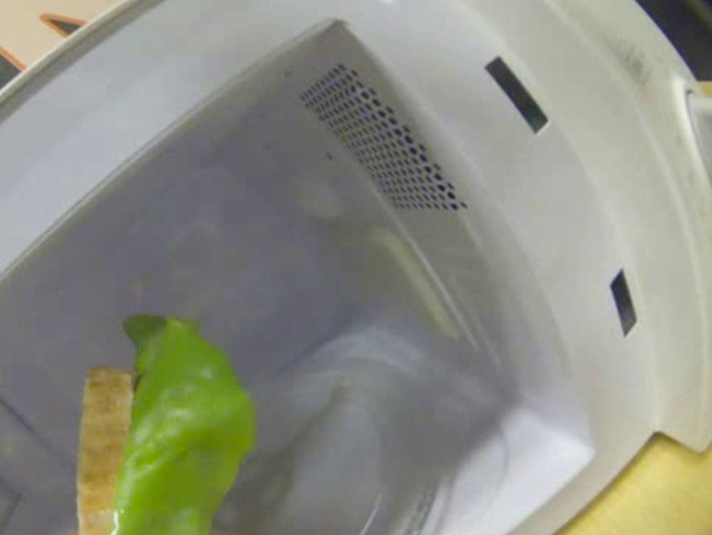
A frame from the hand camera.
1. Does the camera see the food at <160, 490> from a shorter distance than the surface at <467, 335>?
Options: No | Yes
Yes
